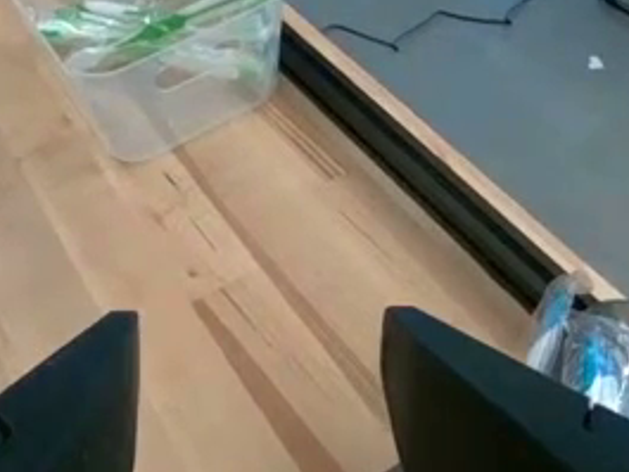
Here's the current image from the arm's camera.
### Please compare the surface at x=499, y=356 and the surface at x=179, y=366 and say which is nearer to the camera.
I'd say the surface at x=499, y=356.

### how far away is the surface at x=606, y=100 from the camera in this shot
168.9 cm.

### In this image, which is closer: the surface at x=604, y=228 or the surface at x=342, y=243?
The surface at x=342, y=243 is nearer the lens.

### Depth to the surface at x=217, y=283, please.
Approximately 41.8 cm.

### Does the gap between the lens and the surface at x=350, y=390 exceed 20 cm?
yep

